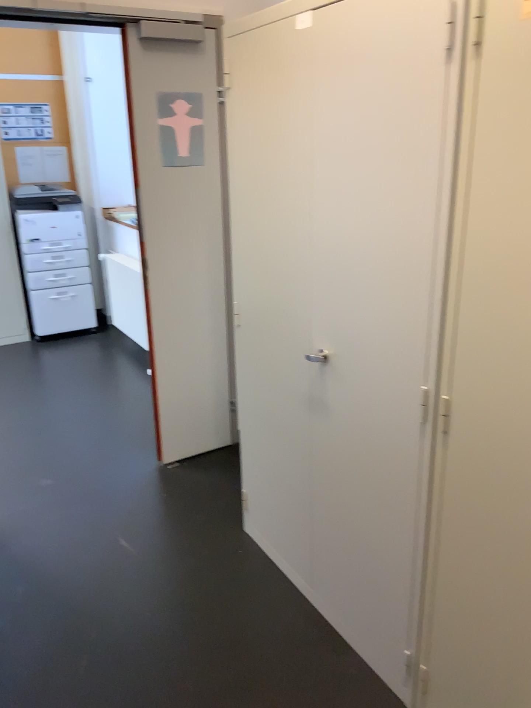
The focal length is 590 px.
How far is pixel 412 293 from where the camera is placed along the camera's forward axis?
135 cm

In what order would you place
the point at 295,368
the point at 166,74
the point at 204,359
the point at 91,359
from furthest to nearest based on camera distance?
the point at 91,359, the point at 204,359, the point at 166,74, the point at 295,368

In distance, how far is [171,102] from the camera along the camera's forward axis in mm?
2527

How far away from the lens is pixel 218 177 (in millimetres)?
2736

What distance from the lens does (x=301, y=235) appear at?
1.69m

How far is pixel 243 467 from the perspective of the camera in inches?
92.4

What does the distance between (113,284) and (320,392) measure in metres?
3.18

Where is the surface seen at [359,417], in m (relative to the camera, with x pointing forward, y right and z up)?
(1.61, 0.26, -0.20)

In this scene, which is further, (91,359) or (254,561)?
(91,359)

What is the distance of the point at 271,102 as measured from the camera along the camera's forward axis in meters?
1.70

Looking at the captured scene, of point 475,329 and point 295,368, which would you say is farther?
point 295,368

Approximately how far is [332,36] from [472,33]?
433mm

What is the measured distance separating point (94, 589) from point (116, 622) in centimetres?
20

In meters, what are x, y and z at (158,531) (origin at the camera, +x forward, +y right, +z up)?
(2.48, -0.45, -0.78)

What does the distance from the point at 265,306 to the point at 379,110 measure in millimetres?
783

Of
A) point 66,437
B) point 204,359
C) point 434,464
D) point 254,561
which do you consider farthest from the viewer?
point 66,437

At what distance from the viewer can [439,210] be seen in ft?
4.05

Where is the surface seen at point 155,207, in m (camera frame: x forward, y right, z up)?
(2.61, -0.48, 0.61)

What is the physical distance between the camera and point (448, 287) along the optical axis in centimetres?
125

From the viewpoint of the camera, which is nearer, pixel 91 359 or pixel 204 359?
pixel 204 359

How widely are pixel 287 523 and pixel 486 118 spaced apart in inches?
59.0

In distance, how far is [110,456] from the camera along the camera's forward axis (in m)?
3.09

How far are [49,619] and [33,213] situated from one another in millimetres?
3591
